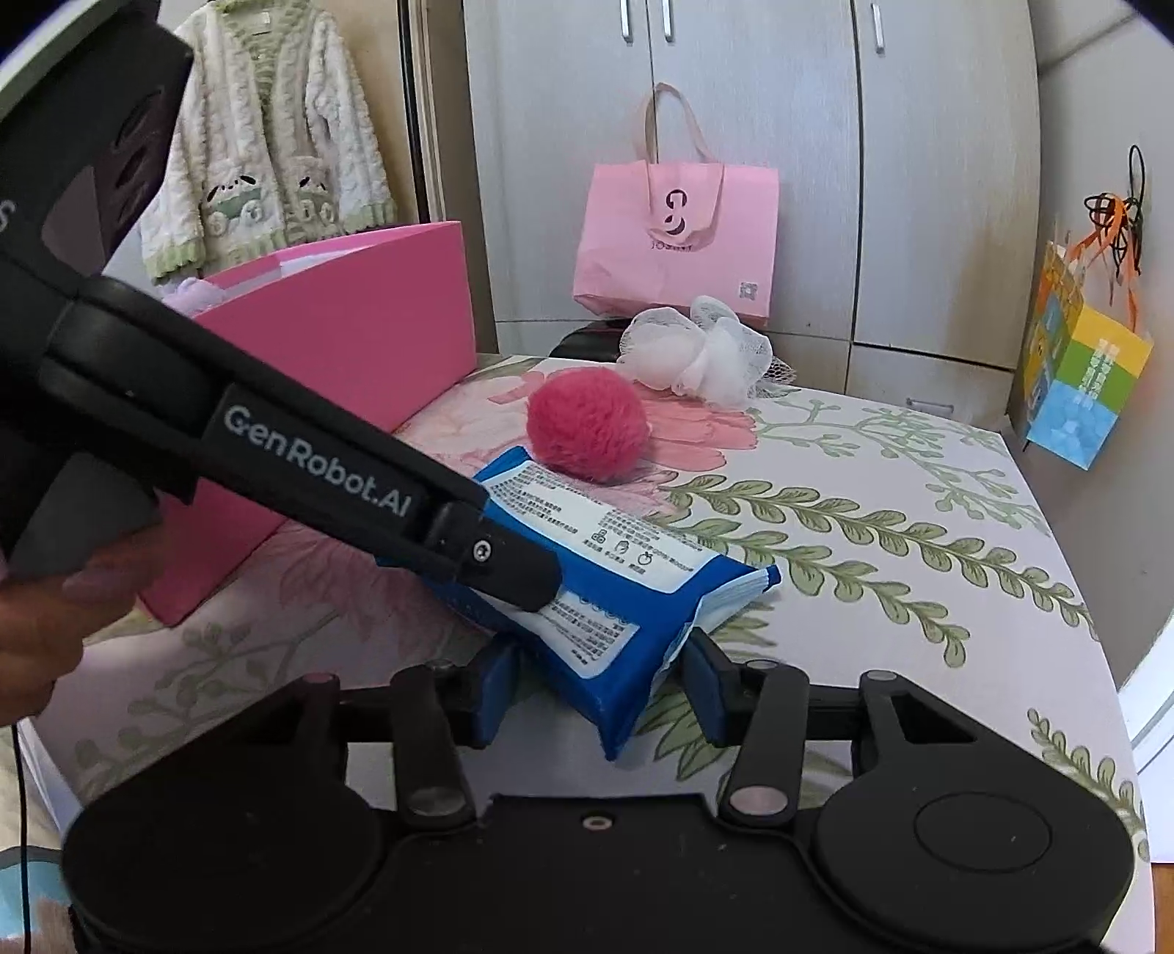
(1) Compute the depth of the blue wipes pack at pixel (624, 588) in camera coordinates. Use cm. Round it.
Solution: About 15 cm.
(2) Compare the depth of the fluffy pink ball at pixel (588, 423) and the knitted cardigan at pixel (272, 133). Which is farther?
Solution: It's the knitted cardigan.
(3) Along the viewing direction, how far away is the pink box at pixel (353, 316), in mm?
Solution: About 251 mm from the camera.
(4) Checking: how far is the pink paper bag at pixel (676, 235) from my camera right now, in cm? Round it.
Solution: Estimated at 76 cm.
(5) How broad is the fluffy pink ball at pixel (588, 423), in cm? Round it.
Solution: Around 6 cm across.
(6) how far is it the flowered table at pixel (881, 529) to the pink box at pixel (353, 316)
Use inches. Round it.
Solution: I get 11 in.
